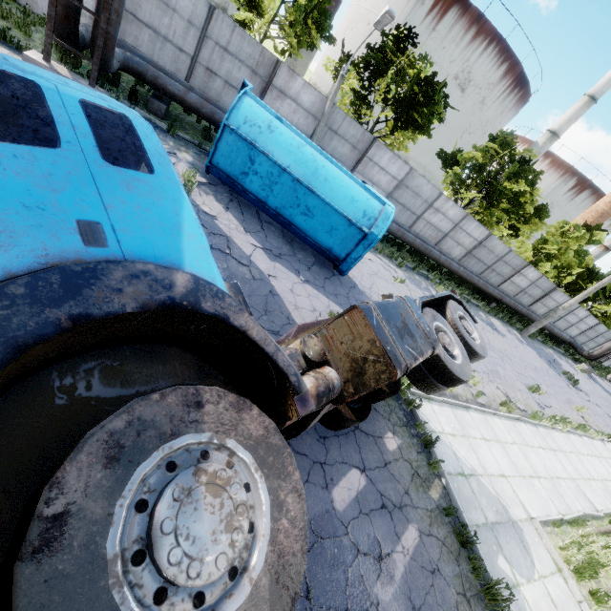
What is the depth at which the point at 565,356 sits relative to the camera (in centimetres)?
2812

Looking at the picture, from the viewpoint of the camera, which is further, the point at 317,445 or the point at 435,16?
the point at 435,16

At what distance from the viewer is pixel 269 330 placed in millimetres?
6727

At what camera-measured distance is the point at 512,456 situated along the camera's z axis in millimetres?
9367

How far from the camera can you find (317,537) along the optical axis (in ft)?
14.4

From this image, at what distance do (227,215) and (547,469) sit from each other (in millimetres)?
13268

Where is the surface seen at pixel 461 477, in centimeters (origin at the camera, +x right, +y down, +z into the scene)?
(370, 408, 723)

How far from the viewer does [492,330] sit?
731 inches

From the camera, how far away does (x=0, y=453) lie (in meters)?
1.33

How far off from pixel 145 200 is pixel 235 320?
100cm

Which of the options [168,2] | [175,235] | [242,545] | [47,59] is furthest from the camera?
[168,2]

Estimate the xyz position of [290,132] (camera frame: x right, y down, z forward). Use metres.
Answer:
(-0.44, -5.18, 9.12)

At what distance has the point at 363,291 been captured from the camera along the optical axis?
1124 centimetres

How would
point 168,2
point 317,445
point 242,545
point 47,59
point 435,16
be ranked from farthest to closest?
point 435,16, point 168,2, point 47,59, point 317,445, point 242,545

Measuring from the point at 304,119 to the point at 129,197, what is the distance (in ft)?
49.6

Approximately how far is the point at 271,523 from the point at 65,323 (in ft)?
4.47

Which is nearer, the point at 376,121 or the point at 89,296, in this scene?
the point at 89,296

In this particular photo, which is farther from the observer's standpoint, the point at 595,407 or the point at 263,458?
the point at 595,407

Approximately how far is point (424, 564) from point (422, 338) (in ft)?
14.1

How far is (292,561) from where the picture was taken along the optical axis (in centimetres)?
153

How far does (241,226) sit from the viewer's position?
9.14 metres

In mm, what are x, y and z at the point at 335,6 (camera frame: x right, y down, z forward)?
(5479, -54526, 55656)

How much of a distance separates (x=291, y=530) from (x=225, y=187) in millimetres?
10233
